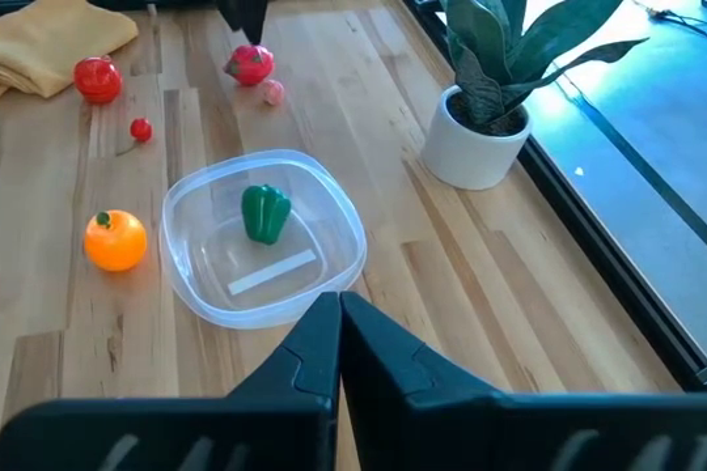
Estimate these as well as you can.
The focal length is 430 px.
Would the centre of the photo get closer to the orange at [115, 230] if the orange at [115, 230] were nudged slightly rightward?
Yes

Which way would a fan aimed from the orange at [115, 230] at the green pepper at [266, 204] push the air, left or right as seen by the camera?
Right

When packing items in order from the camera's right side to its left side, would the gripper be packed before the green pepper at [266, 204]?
Yes

